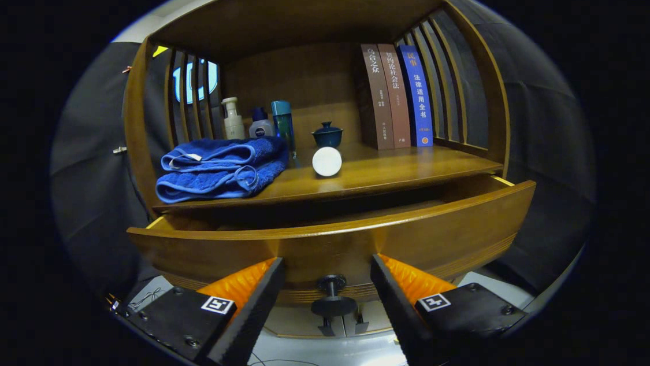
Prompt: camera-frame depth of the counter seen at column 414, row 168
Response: 22.6 centimetres

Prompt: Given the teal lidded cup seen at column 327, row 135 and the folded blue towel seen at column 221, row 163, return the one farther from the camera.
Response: the teal lidded cup

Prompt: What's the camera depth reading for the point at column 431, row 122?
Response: 35.1 centimetres

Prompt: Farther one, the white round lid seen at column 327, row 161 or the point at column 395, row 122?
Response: the point at column 395, row 122

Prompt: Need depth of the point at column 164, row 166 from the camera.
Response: 20.4 centimetres

